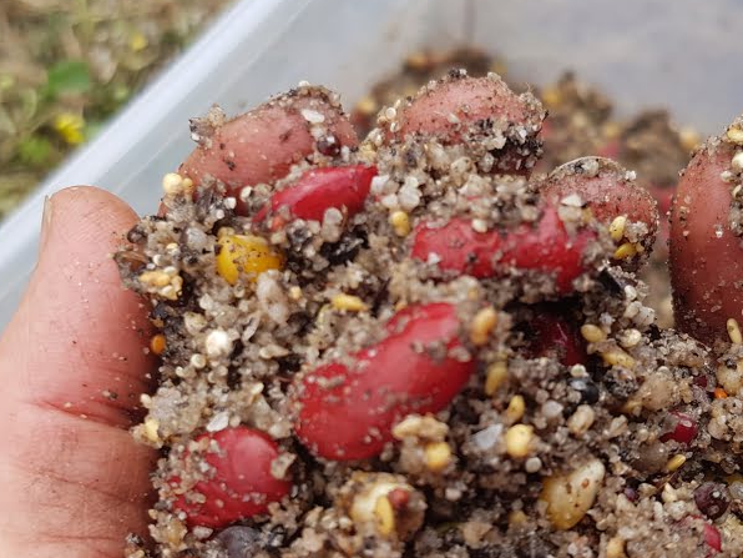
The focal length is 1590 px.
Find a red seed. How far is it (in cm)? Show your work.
Pixel: (383, 385)
Edges: (302, 441), (459, 331)
Span in the image = sqrt((459 - 302)**2 + (441 - 331)**2) = 192 px
True span ~ 2.3 cm
Depth = focal length * true span / span in the image = 1590 * 2.3 / 192 = 19.0 cm
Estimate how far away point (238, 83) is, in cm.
28.7
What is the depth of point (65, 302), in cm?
22.3
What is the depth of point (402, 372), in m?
0.188
